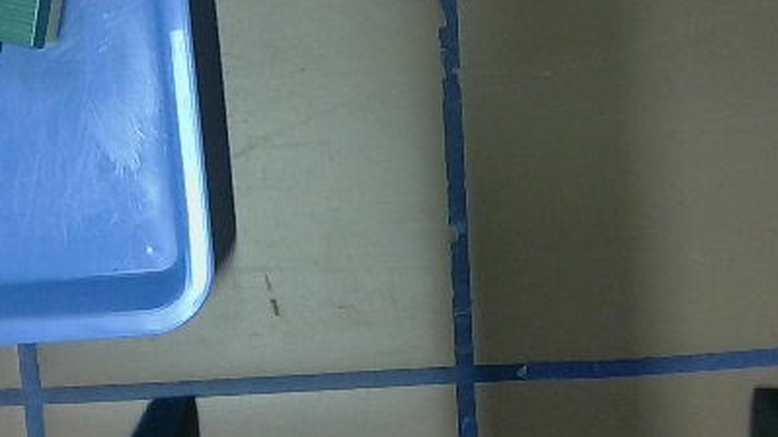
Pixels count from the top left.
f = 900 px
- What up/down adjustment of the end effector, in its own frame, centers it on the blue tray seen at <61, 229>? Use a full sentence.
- The TCP, moving up or down in the gripper frame to center on the blue tray seen at <61, 229>, needs to go 0.056 m down.
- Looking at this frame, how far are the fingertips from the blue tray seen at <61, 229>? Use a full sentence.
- Measured from the fingertips, the blue tray seen at <61, 229> is 0.380 m away.
